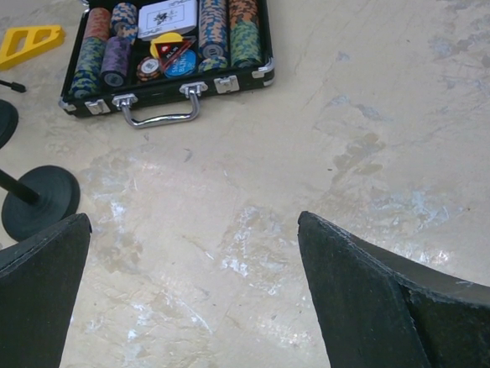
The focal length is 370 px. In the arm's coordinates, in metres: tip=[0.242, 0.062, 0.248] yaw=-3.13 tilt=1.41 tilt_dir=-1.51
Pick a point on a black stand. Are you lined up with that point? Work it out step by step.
Black stand: at (40, 202)
Spot straight below the gripper: (265, 340)
Error right in the image ≈ -0.262 m
Error up in the image ≈ 0.169 m
Image right, in the arm's axes = (cos(yaw), sin(yaw)) = (cos(-3.13), sin(-3.13)) = (-1.000, -0.012)
Image up, in the arm's axes = (-sin(yaw), cos(yaw)) = (0.012, -1.000)
Move = error right * image right + error up * image up = -0.262 * (-1.000, -0.012) + 0.169 * (0.012, -1.000) = (0.264, -0.166) m
Target = tip + move = (0.242, 0.062) + (0.264, -0.166) = (0.506, -0.104) m
Distance to move = sqrt(0.264^2 + (-0.166)^2) = 0.312 m
Lined up (within 0.02 m)? 0.312 >= 0.02, so no
